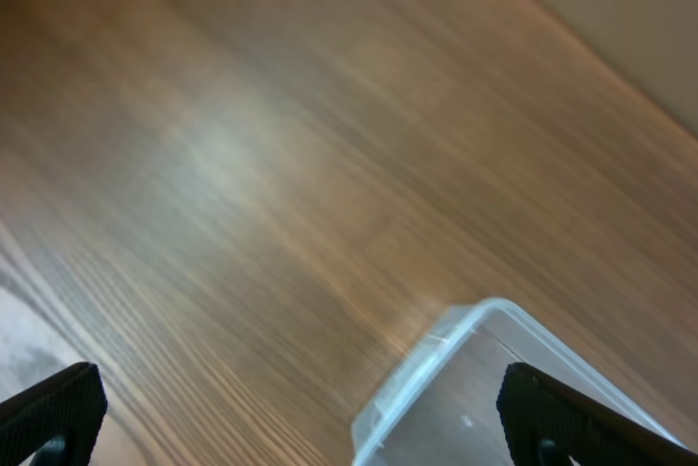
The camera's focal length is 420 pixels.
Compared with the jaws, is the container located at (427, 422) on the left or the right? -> Right
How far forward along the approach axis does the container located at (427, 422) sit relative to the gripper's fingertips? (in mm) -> About 215 mm
